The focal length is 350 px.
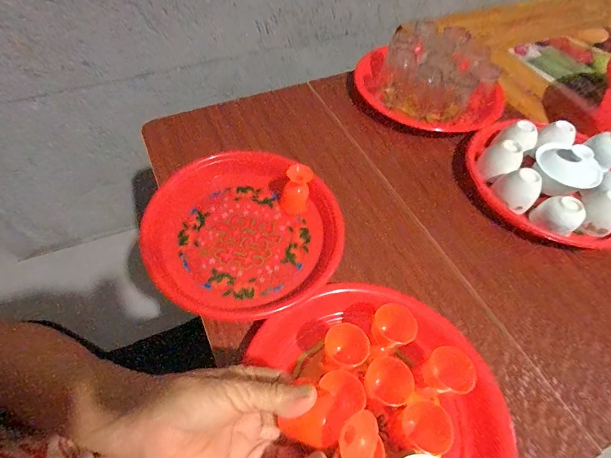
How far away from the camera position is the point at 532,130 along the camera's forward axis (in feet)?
1.85

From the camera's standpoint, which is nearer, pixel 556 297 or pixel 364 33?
pixel 556 297

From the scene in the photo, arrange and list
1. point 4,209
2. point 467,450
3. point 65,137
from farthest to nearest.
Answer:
point 4,209 > point 65,137 > point 467,450

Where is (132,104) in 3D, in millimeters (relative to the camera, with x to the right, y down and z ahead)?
(-402, -287, 750)

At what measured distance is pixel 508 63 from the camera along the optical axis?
828 millimetres

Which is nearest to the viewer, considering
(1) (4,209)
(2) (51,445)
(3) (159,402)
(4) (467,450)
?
(3) (159,402)

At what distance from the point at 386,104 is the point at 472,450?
551mm

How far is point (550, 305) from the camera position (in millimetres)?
473

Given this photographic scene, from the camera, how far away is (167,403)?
8.39 inches

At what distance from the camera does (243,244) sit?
45.7cm

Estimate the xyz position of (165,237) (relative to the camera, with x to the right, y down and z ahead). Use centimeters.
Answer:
(-18.7, 1.2, 43.8)

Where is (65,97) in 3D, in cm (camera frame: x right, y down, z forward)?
(-50.0, -27.3, 66.0)

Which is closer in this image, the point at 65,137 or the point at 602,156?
the point at 602,156

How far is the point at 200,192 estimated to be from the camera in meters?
0.49

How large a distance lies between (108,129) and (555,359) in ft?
2.98

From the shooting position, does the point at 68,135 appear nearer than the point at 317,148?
No

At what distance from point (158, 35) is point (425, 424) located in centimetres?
77.9

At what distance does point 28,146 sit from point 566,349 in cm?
101.3

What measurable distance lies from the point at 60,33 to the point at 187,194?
42.5 cm

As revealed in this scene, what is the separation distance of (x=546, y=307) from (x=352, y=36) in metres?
0.72

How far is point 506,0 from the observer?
98.9 cm

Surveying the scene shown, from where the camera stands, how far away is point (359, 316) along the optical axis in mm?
416

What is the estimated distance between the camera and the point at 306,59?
0.85 m
